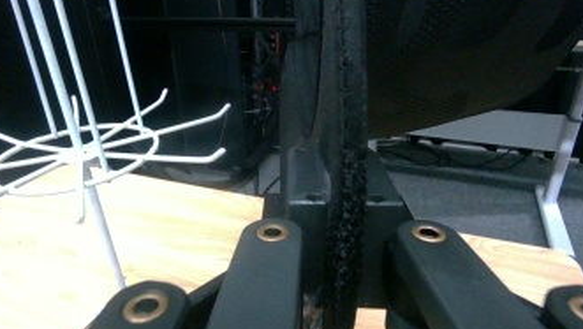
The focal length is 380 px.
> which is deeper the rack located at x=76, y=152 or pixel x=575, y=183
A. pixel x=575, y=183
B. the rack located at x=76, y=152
A
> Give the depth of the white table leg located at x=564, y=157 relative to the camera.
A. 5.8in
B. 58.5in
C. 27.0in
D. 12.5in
B
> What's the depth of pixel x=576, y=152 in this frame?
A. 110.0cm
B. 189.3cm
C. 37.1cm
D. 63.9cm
B
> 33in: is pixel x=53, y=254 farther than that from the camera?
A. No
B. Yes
A
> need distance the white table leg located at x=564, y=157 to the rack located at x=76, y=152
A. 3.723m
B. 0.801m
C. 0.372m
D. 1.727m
D
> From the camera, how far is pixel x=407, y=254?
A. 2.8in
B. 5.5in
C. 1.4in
A
